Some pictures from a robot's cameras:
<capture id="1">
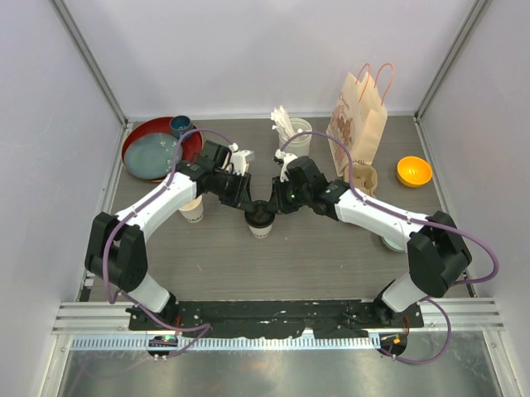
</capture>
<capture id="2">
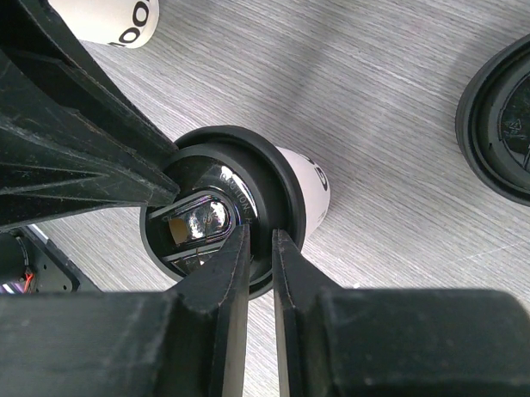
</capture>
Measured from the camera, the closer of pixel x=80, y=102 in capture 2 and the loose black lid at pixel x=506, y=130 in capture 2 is pixel x=80, y=102 in capture 2.
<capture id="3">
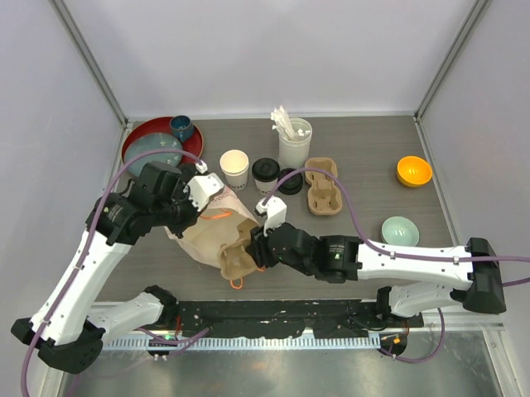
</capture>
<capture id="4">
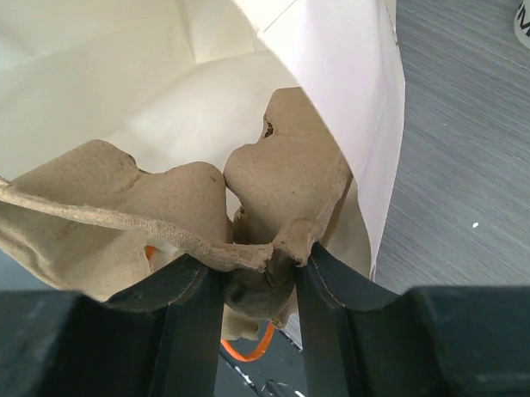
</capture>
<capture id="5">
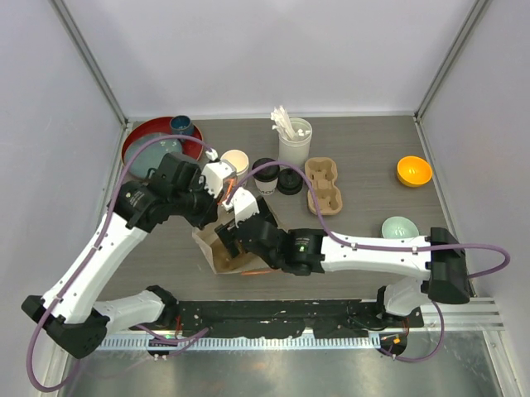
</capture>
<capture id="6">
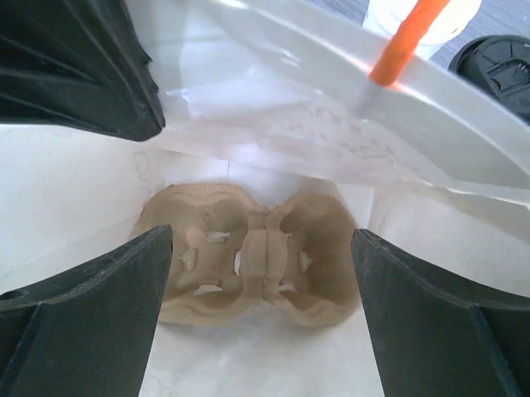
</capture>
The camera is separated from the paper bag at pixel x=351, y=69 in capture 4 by 11 cm.
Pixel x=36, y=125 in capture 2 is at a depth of 9 cm.
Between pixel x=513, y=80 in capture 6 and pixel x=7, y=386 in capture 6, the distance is 34 cm.
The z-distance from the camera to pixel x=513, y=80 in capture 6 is 26 cm.
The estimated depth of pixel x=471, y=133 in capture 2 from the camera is 18 cm.
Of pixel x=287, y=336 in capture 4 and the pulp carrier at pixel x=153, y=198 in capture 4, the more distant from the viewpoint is pixel x=287, y=336 in capture 4.
